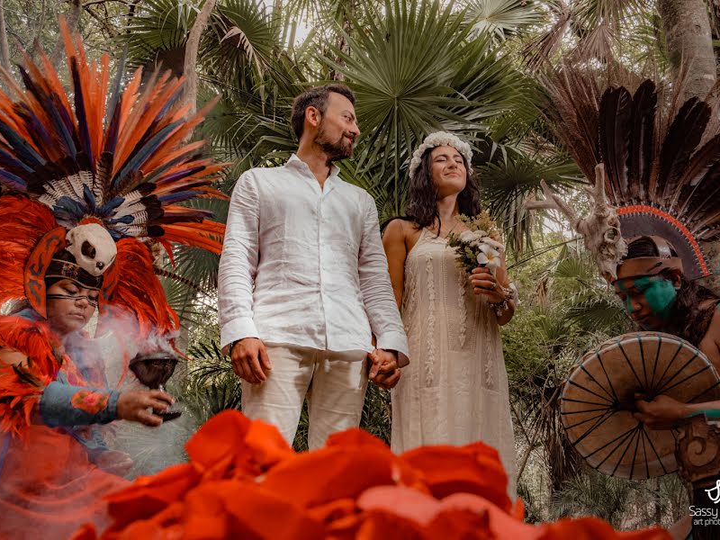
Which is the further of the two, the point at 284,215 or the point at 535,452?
the point at 535,452

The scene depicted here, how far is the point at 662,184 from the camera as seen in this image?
317 centimetres

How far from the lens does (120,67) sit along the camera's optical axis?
3069mm

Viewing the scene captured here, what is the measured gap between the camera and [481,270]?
111 inches

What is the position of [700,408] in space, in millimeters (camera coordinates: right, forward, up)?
(1095, 2372, -444)

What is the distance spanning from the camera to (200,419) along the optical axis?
512cm

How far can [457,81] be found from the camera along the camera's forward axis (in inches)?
231

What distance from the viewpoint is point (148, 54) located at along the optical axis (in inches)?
284

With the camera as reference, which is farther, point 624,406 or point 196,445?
point 624,406

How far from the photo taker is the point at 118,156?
2.87 metres

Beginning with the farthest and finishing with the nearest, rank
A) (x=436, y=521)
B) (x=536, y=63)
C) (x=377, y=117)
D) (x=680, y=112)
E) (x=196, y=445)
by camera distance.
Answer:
(x=536, y=63), (x=377, y=117), (x=680, y=112), (x=196, y=445), (x=436, y=521)

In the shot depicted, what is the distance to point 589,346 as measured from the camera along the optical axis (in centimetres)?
663

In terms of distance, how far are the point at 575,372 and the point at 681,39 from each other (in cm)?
244

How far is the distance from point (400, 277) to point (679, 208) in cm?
123

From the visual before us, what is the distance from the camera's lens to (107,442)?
248cm

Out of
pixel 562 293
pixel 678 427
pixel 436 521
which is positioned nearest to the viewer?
pixel 436 521

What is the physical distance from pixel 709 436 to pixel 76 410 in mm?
1905

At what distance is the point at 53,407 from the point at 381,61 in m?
3.86

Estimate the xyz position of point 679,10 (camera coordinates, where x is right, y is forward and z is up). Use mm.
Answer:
(1765, 4069, 1432)

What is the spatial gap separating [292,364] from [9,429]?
887 millimetres

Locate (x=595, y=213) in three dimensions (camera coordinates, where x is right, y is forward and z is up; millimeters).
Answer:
(935, 2933, 224)

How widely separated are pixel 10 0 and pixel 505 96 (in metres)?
5.24

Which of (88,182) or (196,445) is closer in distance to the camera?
(196,445)
